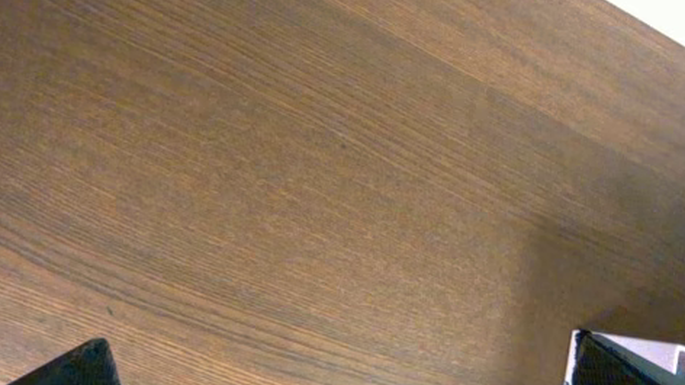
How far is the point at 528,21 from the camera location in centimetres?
43.1

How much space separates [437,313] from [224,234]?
0.554 feet

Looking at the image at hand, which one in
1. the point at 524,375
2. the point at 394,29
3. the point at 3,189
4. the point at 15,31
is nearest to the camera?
the point at 3,189

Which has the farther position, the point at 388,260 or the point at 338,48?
the point at 338,48

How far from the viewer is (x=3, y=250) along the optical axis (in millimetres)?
295

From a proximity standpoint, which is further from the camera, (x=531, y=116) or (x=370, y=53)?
(x=531, y=116)

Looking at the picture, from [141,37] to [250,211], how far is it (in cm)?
14.9

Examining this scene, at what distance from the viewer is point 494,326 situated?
1.202ft

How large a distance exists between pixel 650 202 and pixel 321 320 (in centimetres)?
32.3

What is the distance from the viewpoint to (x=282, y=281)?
13.13 inches

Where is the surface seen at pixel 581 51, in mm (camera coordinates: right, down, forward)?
(225, -133, 440)

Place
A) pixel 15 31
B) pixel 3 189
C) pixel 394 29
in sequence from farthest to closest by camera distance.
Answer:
pixel 394 29
pixel 15 31
pixel 3 189

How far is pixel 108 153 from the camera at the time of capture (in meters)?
0.322

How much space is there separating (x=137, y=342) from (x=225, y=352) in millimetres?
56

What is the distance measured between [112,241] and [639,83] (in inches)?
18.96

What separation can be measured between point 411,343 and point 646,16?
39.5 centimetres

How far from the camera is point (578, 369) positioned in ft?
0.306

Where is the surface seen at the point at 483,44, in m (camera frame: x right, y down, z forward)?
(0.125, -0.131, 0.414)

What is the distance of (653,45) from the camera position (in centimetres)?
46.4

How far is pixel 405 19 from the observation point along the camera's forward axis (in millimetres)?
399

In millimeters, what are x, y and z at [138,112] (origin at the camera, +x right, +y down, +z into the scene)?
(-143, -56, 332)

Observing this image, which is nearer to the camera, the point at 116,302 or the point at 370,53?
the point at 116,302

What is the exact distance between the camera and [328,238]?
1.139ft
